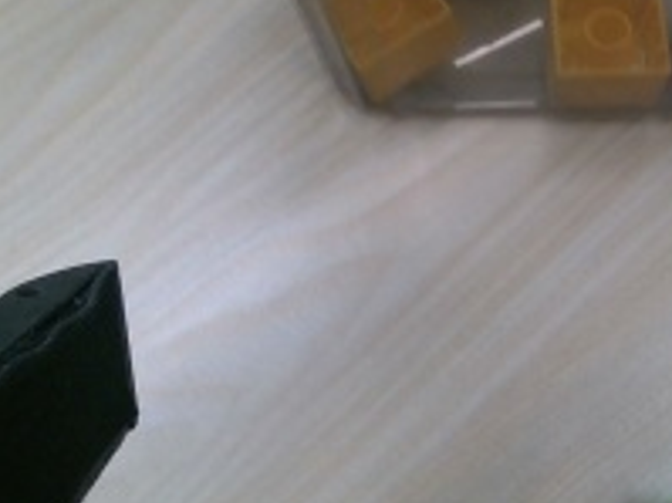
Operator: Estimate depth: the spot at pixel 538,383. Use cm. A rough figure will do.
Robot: Around 20 cm
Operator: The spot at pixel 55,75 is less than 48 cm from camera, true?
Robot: Yes
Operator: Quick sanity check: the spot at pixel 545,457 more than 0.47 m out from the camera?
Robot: No
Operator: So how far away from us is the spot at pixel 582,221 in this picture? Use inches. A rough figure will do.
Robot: Around 8 in
